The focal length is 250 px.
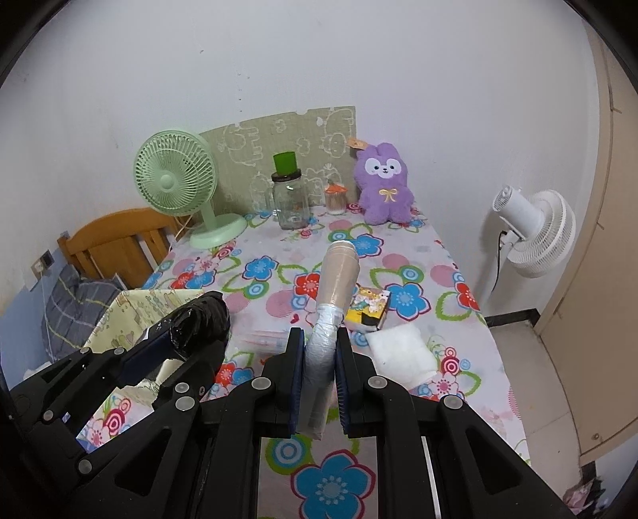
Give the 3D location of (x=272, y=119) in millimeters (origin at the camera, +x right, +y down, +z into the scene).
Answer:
(-119, -412, 561)

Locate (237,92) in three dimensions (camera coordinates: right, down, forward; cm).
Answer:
(-21.4, -48.7, 50.3)

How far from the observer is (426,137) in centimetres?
56.0

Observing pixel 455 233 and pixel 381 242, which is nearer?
pixel 381 242

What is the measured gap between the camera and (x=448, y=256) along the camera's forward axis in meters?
0.449

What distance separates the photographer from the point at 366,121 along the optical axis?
55.3 centimetres

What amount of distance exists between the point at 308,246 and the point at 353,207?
8.59 inches

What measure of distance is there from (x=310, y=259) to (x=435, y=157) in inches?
18.86

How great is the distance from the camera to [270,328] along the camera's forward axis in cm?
36.8

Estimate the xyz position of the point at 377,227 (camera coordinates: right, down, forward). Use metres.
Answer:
(0.144, -0.109, 0.567)

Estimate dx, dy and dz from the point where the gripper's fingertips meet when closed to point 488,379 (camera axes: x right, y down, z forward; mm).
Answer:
(223, 101, 113)

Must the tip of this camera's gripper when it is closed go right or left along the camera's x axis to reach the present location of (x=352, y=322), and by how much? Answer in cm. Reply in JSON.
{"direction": "right", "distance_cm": 4.8}

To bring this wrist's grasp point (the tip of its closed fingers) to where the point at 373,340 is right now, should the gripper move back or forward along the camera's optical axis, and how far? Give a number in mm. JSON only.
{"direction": "forward", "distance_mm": 176}

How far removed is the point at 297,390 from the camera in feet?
0.268

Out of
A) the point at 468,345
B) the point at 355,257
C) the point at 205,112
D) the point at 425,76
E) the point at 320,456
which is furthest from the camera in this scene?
the point at 205,112

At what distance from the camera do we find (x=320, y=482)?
0.188m

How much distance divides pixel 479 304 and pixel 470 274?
9.02 inches

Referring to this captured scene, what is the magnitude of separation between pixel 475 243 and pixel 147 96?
1221mm

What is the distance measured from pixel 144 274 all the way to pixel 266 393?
1082 millimetres

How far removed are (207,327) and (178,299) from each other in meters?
0.239

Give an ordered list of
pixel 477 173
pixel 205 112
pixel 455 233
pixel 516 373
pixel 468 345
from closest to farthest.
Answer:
pixel 468 345 → pixel 205 112 → pixel 477 173 → pixel 455 233 → pixel 516 373

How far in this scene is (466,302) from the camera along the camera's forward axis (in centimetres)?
35.0

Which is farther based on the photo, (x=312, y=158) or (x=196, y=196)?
(x=312, y=158)

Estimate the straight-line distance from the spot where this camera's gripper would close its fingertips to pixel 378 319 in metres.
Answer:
0.216

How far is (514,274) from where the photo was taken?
845 mm

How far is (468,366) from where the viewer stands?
0.870 feet
